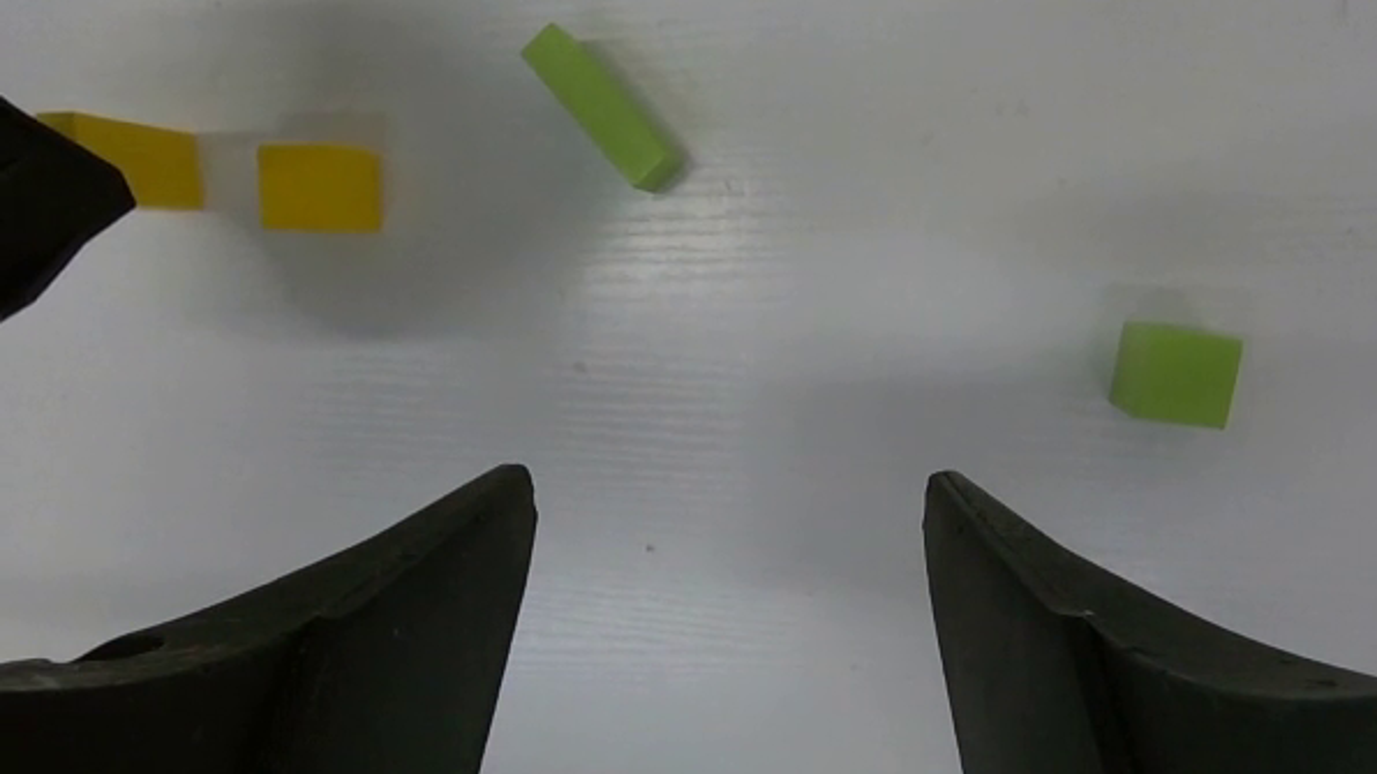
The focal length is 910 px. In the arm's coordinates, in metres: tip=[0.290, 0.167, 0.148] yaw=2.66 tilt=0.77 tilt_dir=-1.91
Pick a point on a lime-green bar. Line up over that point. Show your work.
Lime-green bar: pixel (613, 116)
Spot straight below the gripper: (804, 387)
Error right in the picture ≈ -0.051 m
Error up in the picture ≈ 0.078 m
Picture right, in the arm's axes = (cos(yaw), sin(yaw)) = (cos(2.66), sin(2.66)) = (-0.886, 0.463)
Picture up, in the arm's axes = (-sin(yaw), cos(yaw)) = (-0.463, -0.886)
Move = error right * picture right + error up * picture up = -0.051 * (-0.886, 0.463) + 0.078 * (-0.463, -0.886) = (0.009, -0.093) m
Target = tip + move = (0.290, 0.167) + (0.009, -0.093) = (0.299, 0.074) m
Length of the move = sqrt(0.009^2 + (-0.093)^2) = 0.093 m
Lined up before the move (within 0.02 m)? 0.093 >= 0.02, so no
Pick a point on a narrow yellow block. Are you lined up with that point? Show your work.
Narrow yellow block: pixel (315, 185)
Spot straight below the gripper: (804, 387)
Error right in the picture ≈ -0.140 m
Error up in the picture ≈ 0.061 m
Picture right, in the arm's axes = (cos(yaw), sin(yaw)) = (cos(2.66), sin(2.66)) = (-0.886, 0.463)
Picture up, in the arm's axes = (-sin(yaw), cos(yaw)) = (-0.463, -0.886)
Move = error right * picture right + error up * picture up = -0.140 * (-0.886, 0.463) + 0.061 * (-0.463, -0.886) = (0.096, -0.119) m
Target = tip + move = (0.290, 0.167) + (0.096, -0.119) = (0.386, 0.048) m
Length of the move = sqrt(0.096^2 + (-0.119)^2) = 0.153 m
Lined up (within 0.02 m)? 0.153 >= 0.02, so no
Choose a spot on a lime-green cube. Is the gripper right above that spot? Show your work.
Lime-green cube: pixel (1179, 370)
Spot straight below the gripper: (804, 387)
Error right in the picture ≈ 0.104 m
Error up in the picture ≈ 0.008 m
Picture right, in the arm's axes = (cos(yaw), sin(yaw)) = (cos(2.66), sin(2.66)) = (-0.886, 0.463)
Picture up, in the arm's axes = (-sin(yaw), cos(yaw)) = (-0.463, -0.886)
Move = error right * picture right + error up * picture up = 0.104 * (-0.886, 0.463) + 0.008 * (-0.463, -0.886) = (-0.096, 0.041) m
Target = tip + move = (0.290, 0.167) + (-0.096, 0.041) = (0.194, 0.208) m
Length of the move = sqrt((-0.096)^2 + 0.041^2) = 0.104 m
Lined up (within 0.02 m)? 0.104 >= 0.02, so no
